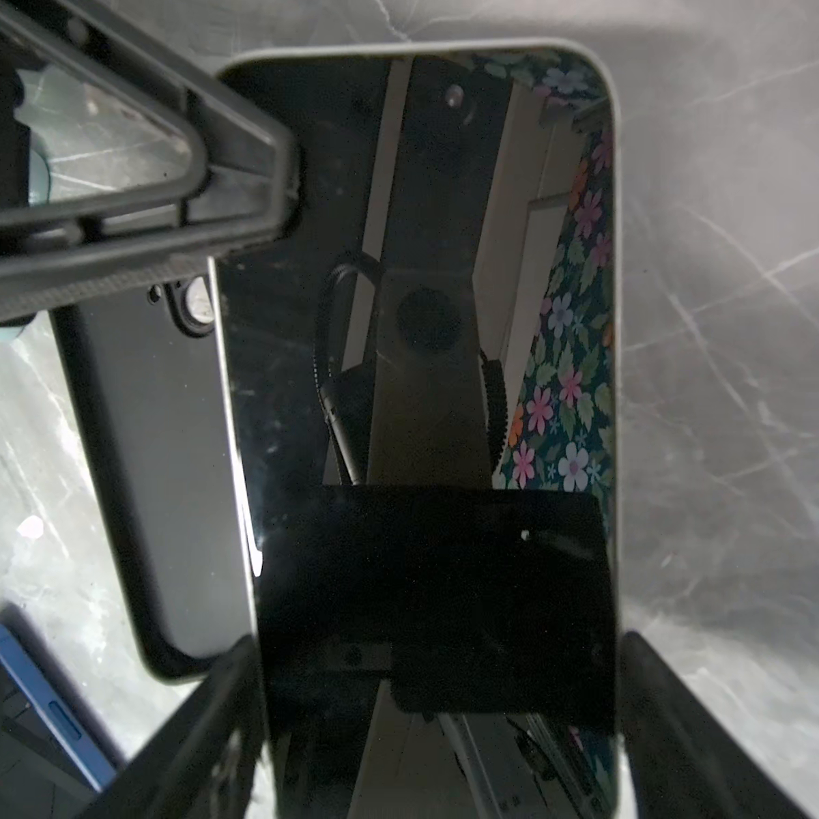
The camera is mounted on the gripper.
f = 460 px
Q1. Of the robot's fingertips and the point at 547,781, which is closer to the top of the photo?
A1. the robot's fingertips

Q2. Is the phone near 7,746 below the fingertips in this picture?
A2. yes

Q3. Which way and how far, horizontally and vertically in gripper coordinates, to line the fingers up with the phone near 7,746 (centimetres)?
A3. left by 17.0 and down by 11.3

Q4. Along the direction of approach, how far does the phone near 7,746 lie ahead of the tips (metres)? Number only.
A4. 0.045

